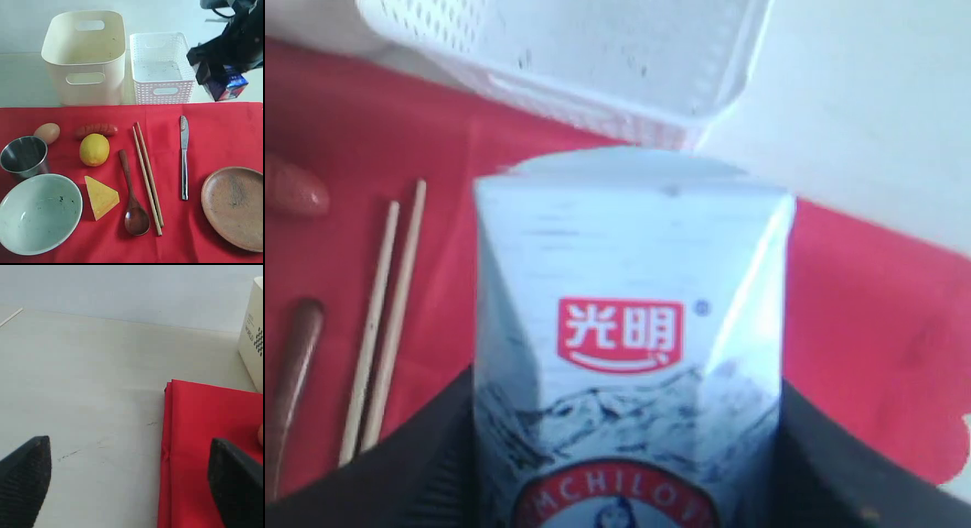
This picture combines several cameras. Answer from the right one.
Input: Order the spot at pixel (933, 113) and the blue-white milk carton at (629, 331) by distance to the camera: which is closest?
[A] the spot at pixel (933, 113)
[B] the blue-white milk carton at (629, 331)
Output: B
Input: Is it more than 1.2 in from the camera to the spot at pixel (548, 368)?
[A] No
[B] Yes
Output: B
Input: Does the spot at pixel (487, 405) lie beyond 2 in of the camera?
[A] Yes
[B] No
Output: A
Input: Give me the direct distance from the spot at pixel (415, 122) to the blue-white milk carton at (629, 331).
[A] 6.6 in
[B] 13.3 in
[C] 9.4 in
Output: C
Input: How long would a straight line from the spot at pixel (848, 404) to the spot at pixel (333, 218) be?
[A] 24.6 in
[B] 7.0 in
[C] 16.2 in
[D] 10.7 in
Output: D
